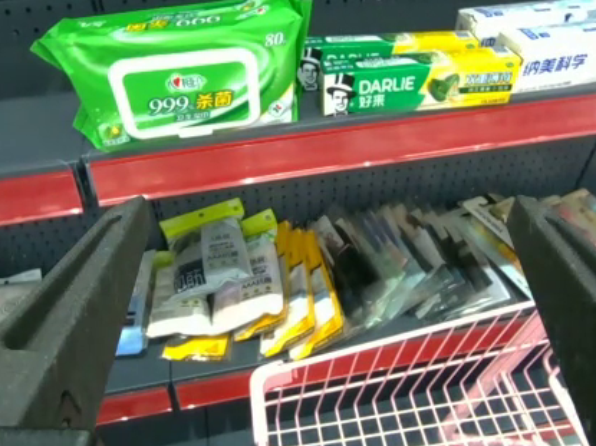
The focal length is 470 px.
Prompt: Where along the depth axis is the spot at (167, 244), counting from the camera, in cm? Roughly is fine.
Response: I'd say 88 centimeters.

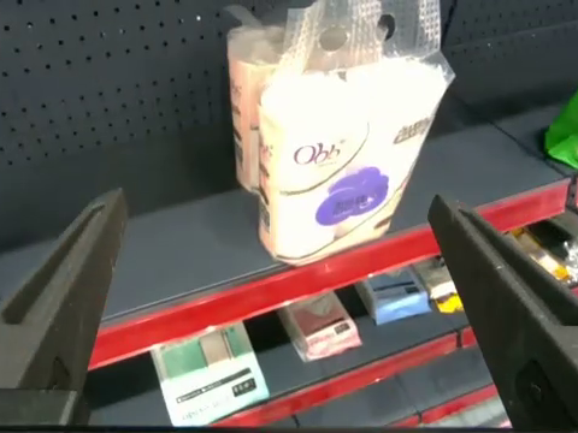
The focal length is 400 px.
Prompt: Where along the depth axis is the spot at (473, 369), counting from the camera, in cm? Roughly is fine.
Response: I'd say 119 centimeters.

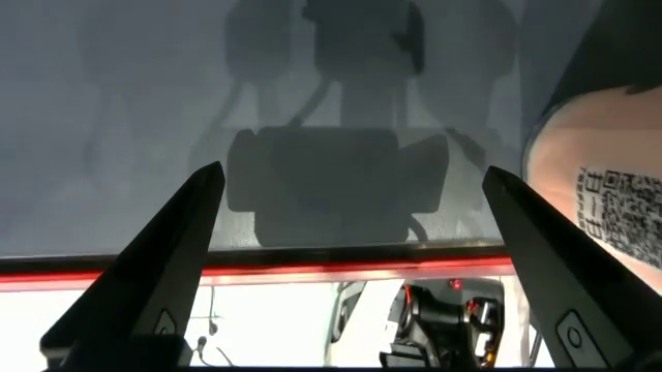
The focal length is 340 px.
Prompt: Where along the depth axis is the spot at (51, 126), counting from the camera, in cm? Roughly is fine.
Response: I'd say 15 centimeters.

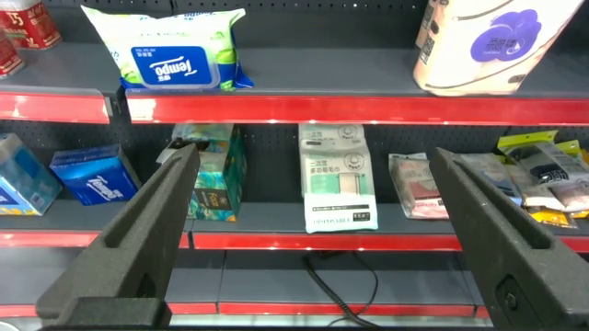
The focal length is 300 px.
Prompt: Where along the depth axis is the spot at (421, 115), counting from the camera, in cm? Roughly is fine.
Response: I'd say 44 centimeters.

